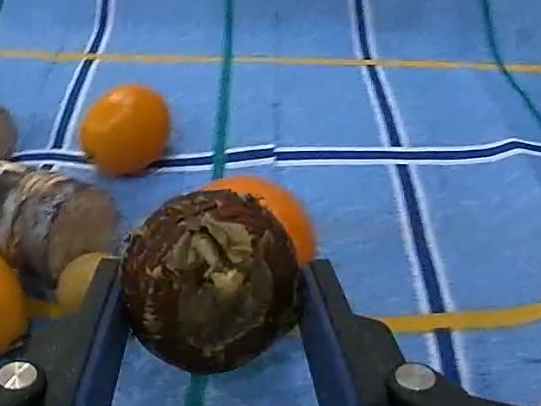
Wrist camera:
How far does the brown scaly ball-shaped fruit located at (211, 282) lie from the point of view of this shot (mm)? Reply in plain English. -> In this image, the depth of the brown scaly ball-shaped fruit located at (211, 282) is roughly 98 millimeters.
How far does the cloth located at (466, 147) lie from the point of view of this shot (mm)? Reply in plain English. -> In this image, the depth of the cloth located at (466, 147) is roughly 209 millimeters.
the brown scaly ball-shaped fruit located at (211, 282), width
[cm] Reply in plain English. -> The brown scaly ball-shaped fruit located at (211, 282) is roughly 4 centimeters across.
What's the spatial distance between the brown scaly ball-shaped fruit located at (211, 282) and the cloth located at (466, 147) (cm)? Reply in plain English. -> The direct distance between the brown scaly ball-shaped fruit located at (211, 282) and the cloth located at (466, 147) works out to 16 centimeters.
